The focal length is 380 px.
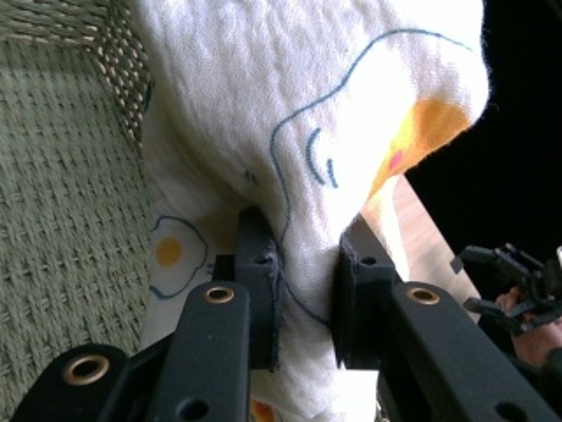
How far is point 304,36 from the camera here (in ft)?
0.270

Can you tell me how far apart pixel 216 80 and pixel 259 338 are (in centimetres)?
5.7

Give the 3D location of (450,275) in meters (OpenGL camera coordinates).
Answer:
(0.274, -0.104, -0.629)

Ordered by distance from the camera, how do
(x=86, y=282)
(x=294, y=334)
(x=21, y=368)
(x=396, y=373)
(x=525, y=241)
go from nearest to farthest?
(x=396, y=373) → (x=294, y=334) → (x=21, y=368) → (x=86, y=282) → (x=525, y=241)

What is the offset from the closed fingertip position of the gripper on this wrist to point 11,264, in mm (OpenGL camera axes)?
(-165, -24, -105)

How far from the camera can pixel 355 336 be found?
8.1 centimetres

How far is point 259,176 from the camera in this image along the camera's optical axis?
89mm

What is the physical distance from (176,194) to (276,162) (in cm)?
3.6

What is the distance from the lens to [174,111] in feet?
0.288

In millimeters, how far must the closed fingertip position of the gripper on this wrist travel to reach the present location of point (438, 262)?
569

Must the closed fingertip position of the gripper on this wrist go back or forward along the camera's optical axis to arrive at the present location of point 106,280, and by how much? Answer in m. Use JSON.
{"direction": "forward", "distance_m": 0.138}

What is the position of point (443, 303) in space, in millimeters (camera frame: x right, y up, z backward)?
(29, -17, -70)

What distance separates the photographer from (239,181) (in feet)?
0.304

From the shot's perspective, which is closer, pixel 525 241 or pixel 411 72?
pixel 411 72

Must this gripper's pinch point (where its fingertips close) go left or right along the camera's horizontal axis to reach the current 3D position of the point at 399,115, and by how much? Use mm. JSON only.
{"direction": "right", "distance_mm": 23}

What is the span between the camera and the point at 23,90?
27.6 cm

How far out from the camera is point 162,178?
0.106 meters

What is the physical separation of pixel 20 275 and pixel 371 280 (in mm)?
226

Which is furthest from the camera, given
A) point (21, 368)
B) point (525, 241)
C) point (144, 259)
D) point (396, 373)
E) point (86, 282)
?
point (525, 241)

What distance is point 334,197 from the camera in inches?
3.39

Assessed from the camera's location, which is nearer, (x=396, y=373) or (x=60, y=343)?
(x=396, y=373)

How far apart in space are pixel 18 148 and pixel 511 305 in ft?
1.878

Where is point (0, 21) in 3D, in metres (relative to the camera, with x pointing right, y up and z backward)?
(-0.213, 0.144, -0.278)

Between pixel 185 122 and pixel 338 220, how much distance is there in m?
0.042

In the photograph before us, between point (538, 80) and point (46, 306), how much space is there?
1.016m

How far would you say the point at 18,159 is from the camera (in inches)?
9.87

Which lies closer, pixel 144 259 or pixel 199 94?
pixel 199 94
